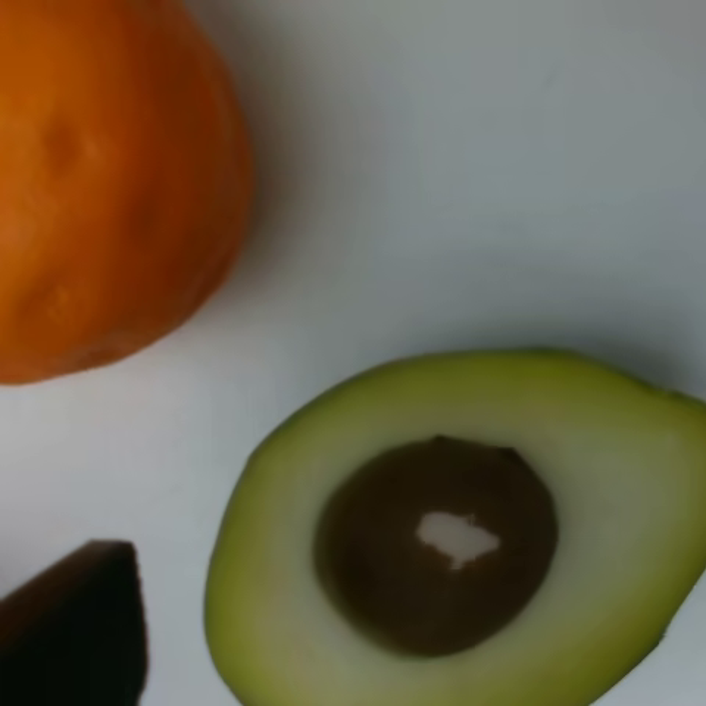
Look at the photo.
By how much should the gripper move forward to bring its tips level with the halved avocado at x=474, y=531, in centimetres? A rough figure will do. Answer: 2 cm.
